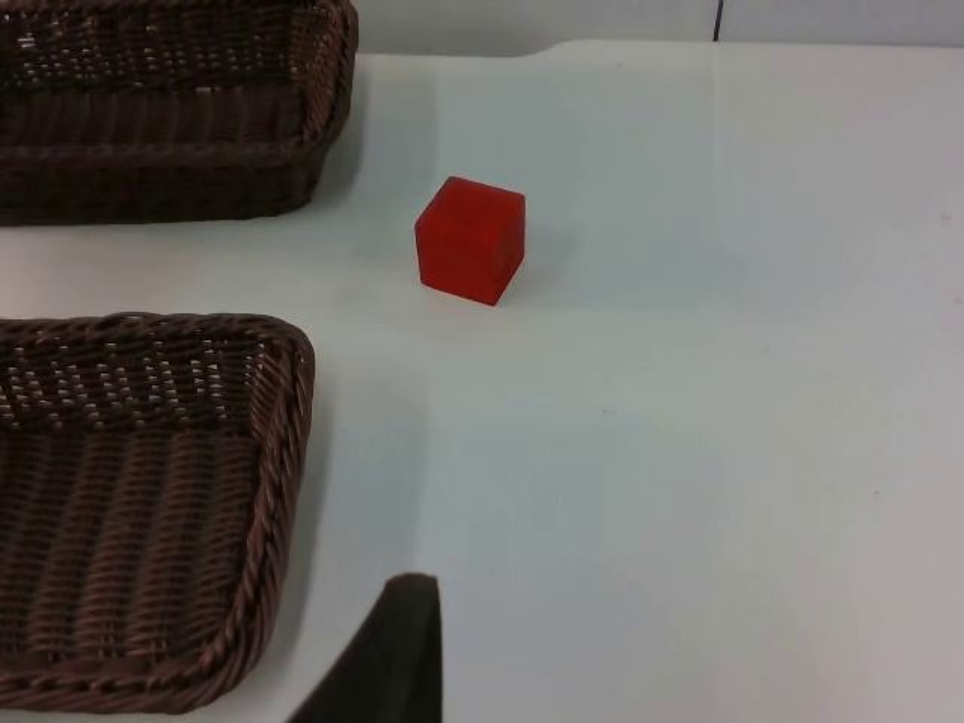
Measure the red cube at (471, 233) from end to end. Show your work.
Physical size ~ 6.5 cm
Opposite edges: (455, 294), (484, 186)
Size in pixels = sqrt((484 - 455)**2 + (294 - 186)**2) = 112 px
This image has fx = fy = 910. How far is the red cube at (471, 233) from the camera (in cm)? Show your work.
Distance from the camera = focal length * physical size / size in pixels = 910 * 6.5 / 112 = 52.8 cm
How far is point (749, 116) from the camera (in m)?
0.651
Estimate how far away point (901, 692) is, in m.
0.383
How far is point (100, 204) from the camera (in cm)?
57.9
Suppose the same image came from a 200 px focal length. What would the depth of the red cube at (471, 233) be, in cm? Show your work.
Distance from the camera = focal length * physical size / size in pixels = 200 * 6.5 / 112 = 11.6 cm
